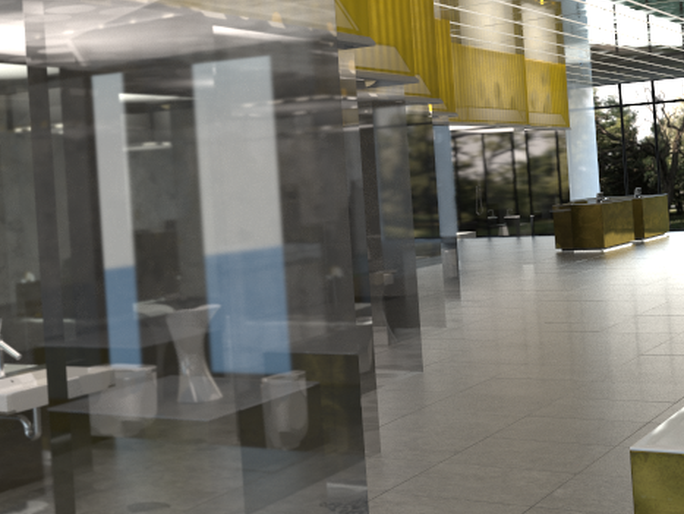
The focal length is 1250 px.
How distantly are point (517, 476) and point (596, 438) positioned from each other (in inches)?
69.9

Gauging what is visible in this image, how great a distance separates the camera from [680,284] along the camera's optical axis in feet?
94.0

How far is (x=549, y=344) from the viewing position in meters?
19.6

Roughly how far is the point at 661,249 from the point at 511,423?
28573mm

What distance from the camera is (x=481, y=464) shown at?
11.7 meters

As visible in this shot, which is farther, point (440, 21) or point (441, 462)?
point (440, 21)

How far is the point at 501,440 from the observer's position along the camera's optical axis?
1274 centimetres

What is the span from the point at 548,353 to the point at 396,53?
16.3 ft

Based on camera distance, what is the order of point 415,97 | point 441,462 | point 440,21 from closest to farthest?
point 441,462 → point 415,97 → point 440,21

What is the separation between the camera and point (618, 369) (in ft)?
55.6

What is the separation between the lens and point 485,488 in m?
10.8

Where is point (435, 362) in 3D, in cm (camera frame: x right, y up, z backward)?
(121, -145, -1818)

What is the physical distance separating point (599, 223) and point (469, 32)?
13455mm

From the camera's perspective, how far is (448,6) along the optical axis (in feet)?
82.6

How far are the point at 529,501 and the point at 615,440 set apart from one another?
8.28 ft

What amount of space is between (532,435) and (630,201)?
33.0m

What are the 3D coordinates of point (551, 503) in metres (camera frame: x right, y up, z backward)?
(1.54, -1.88, -10.29)

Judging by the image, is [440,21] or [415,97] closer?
[415,97]

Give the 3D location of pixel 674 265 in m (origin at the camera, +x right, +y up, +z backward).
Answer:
(8.16, -0.15, -34.10)

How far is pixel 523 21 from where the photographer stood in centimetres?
2849

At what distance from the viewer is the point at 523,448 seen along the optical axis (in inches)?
485

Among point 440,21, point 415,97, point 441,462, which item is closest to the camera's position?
point 441,462
